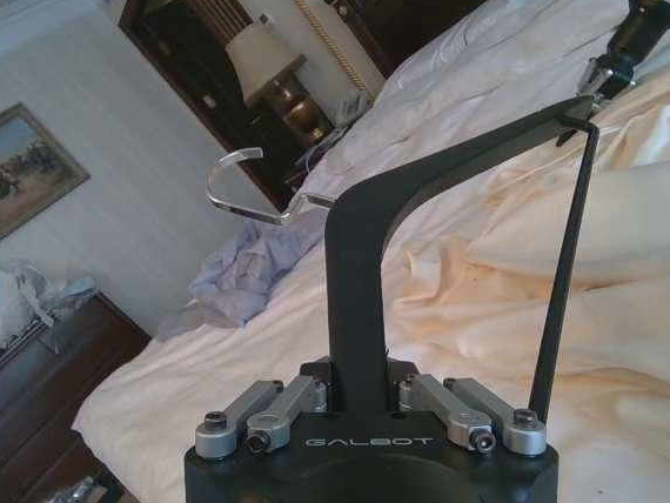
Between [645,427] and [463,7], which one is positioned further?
[463,7]

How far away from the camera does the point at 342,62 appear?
2595 mm

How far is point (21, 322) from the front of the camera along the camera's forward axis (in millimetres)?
2461

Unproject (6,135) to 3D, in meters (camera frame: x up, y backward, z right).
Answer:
(0.740, -2.934, -2.098)

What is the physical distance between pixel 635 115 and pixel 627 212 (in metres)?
0.228

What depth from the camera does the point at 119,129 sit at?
132.27 inches

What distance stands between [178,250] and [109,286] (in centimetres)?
54.5

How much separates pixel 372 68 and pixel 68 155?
2.126 m

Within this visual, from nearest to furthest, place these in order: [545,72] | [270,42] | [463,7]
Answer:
[545,72] < [463,7] < [270,42]

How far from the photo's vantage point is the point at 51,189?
3031 millimetres

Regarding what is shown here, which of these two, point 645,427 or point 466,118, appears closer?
point 645,427

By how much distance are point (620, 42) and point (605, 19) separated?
0.363m

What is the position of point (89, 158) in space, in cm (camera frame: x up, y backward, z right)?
(65.1, -321.2, -170.8)

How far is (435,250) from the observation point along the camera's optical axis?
54.8 centimetres

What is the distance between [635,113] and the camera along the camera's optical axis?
53.9 centimetres

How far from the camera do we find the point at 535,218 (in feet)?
1.483

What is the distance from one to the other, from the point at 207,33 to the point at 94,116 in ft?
3.431

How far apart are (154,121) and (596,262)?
368.1 cm

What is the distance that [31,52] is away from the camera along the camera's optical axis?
3.114 m

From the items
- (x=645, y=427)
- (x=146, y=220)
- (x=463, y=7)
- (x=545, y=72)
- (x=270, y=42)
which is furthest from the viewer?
(x=146, y=220)

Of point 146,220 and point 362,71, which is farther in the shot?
point 146,220

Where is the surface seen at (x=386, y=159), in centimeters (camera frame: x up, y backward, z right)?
(25.0, -126.7, 13.9)

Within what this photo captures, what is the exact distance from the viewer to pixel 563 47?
94.1 centimetres
